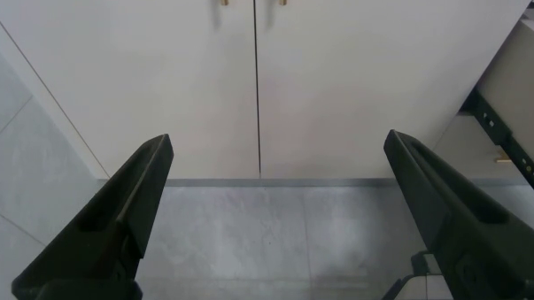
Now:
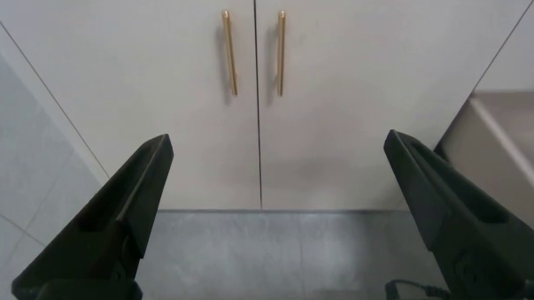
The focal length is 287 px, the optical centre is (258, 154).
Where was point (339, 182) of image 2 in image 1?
[351, 142]
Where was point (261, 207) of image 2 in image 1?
[260, 177]
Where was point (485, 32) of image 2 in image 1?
out of view
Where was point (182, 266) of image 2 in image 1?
[169, 245]
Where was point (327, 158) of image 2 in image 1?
[338, 108]
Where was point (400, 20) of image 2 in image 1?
out of view
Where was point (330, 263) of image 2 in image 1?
[339, 241]
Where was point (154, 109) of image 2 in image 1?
[127, 35]
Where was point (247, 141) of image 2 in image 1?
[242, 83]
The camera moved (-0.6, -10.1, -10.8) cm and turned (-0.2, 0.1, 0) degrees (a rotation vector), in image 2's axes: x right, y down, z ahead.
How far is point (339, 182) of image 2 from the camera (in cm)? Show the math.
Match in image 1: (351, 142)
Lens distortion: small
Without the rotation = (351, 142) rotated by (0.2, -0.1, 0) degrees = (350, 141)
Shift in y = 141 - 182 = -41 px
Pixels from centre = 141 - 154 = -13 px
Depth = (focal length × move down - pixels from centre × move ahead) / shift = (287 × (-10.1) - (-13) × (-10.8)) / (-41) = (-2898.7 - 140.4) / (-41) = -3039.1 / (-41) = 74.1 cm
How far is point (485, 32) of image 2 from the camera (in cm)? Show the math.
Match in image 1: out of view, so can't triangulate
Estimated depth ≈ 42.7 cm
